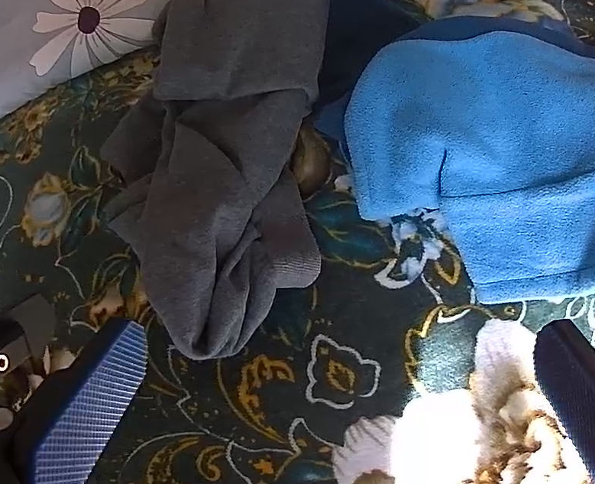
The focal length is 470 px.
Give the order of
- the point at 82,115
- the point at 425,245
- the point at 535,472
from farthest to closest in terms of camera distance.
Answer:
the point at 82,115
the point at 425,245
the point at 535,472

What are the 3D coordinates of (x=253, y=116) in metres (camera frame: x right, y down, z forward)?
(-0.033, -0.093, 0.343)

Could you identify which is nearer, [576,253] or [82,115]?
[576,253]

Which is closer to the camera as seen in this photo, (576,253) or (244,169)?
(576,253)

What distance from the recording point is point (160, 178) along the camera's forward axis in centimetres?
33.9

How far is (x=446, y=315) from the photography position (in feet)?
1.042

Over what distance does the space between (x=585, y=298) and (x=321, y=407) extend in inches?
7.99

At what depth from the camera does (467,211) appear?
11.92 inches

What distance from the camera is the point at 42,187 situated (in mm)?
458

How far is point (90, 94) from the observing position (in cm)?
50.1

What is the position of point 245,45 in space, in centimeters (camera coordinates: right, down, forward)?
(-4.3, -15.3, 34.7)

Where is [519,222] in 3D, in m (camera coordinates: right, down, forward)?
(0.150, -0.010, 0.293)

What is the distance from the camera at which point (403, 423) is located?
0.967ft

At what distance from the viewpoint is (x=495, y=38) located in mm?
306

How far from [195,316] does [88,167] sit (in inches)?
9.91

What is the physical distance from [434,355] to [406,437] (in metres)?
0.061

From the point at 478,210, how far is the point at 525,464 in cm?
18.0

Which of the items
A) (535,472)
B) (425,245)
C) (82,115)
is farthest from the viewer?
(82,115)

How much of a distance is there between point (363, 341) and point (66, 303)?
26.2 cm

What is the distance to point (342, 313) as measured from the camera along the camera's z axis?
1.104ft

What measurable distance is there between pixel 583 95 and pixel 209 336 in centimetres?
29.6

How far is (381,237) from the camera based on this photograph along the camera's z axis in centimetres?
35.4
